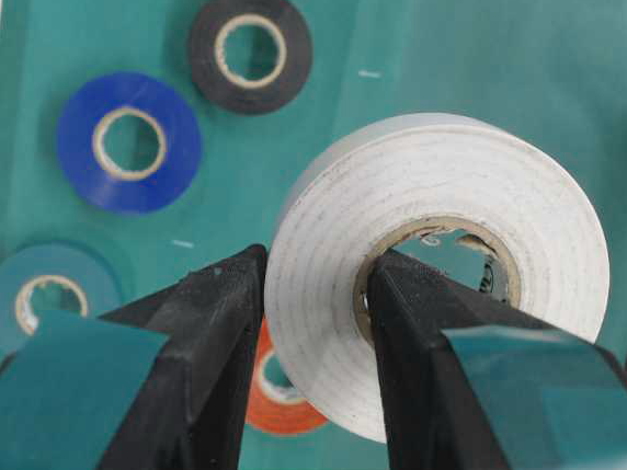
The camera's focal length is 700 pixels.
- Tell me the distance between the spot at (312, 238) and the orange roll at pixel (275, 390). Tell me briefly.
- Around 0.298 m, point to point.
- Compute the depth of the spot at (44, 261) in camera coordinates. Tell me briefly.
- Close to 0.383 m.
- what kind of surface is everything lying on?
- a teal-green flat surface
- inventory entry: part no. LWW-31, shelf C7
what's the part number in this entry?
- LWW-31
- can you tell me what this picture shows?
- a gripper with black and teal fingers holds a large white roll of tape above a teal surface with smaller black, blue, teal and orange-red rolls on it.
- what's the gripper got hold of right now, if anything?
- it's holding a big white roll of tape.
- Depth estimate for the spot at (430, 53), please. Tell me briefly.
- Around 0.415 m.
